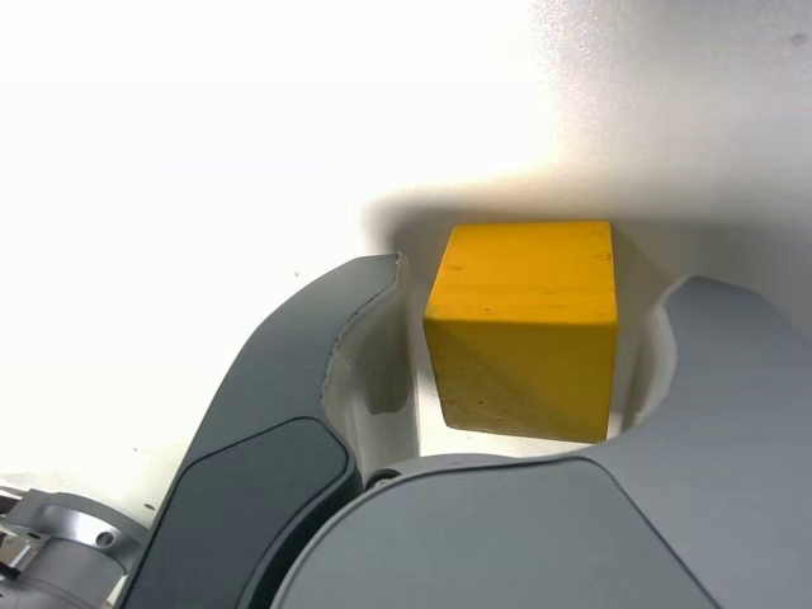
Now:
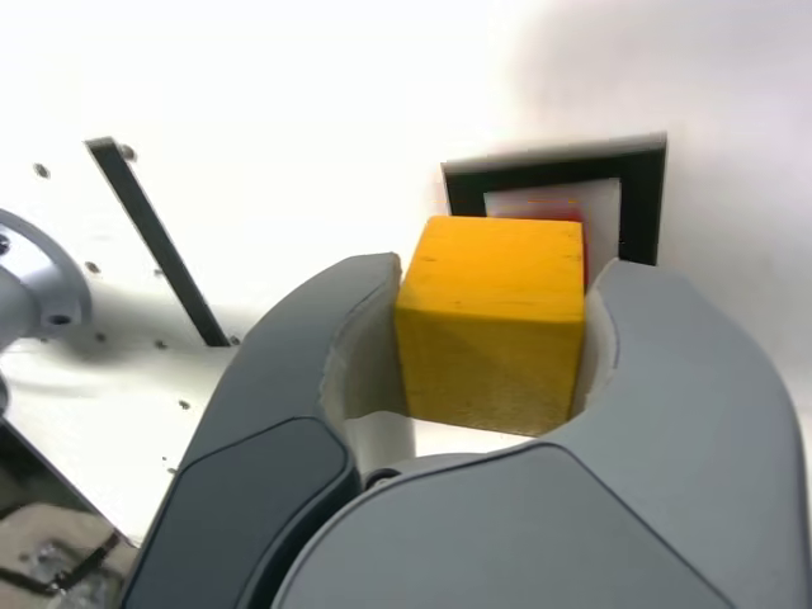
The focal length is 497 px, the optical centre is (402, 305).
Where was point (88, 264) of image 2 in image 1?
hidden
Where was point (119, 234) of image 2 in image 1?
hidden
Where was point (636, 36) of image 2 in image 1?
out of view
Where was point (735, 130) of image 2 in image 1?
out of view
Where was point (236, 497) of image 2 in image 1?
on the gripper
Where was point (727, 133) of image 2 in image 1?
out of view
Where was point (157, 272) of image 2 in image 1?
hidden
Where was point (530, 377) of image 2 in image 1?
moved
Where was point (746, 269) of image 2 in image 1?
out of view
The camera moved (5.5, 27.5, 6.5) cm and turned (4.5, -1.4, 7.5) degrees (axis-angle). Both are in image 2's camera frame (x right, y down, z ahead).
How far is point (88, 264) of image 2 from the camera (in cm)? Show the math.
Match in image 1: hidden, so can't triangulate
Estimated depth ≈ 32.5 cm
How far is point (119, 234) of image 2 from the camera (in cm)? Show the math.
Match in image 1: hidden, so can't triangulate
Estimated depth ≈ 30.3 cm
